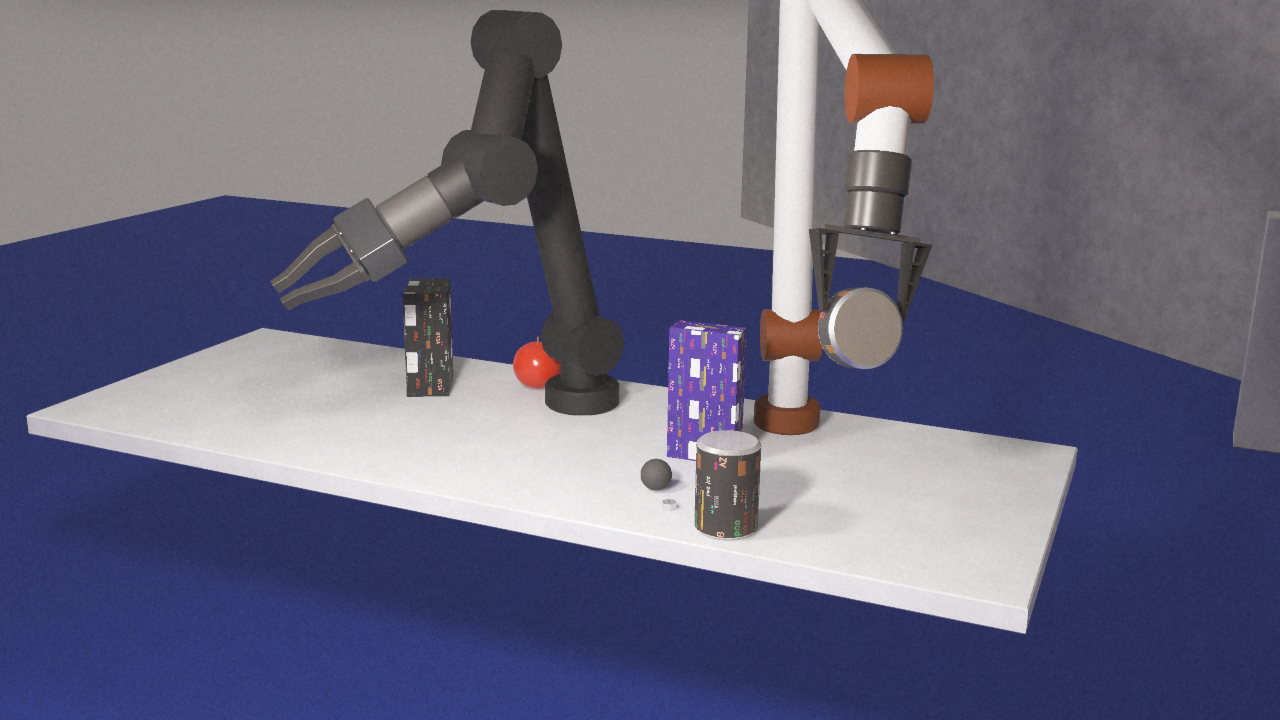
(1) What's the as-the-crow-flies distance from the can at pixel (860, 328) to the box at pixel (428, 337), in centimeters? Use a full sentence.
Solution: From the can at pixel (860, 328) to the box at pixel (428, 337) it is 80 cm.
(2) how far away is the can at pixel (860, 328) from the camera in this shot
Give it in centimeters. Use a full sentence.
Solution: The range from the camera to the can at pixel (860, 328) is 135 cm.
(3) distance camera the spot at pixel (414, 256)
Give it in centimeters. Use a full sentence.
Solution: The camera is separated from the spot at pixel (414, 256) by 614 cm.
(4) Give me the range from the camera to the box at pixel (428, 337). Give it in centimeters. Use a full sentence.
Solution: From the look of it, the box at pixel (428, 337) is 193 cm from the camera.
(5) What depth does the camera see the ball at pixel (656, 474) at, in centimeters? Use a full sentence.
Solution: The ball at pixel (656, 474) lies at roughly 160 cm from the camera.
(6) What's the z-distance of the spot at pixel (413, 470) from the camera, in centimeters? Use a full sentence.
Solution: Seen from the camera, the spot at pixel (413, 470) lies at a depth of 167 cm.
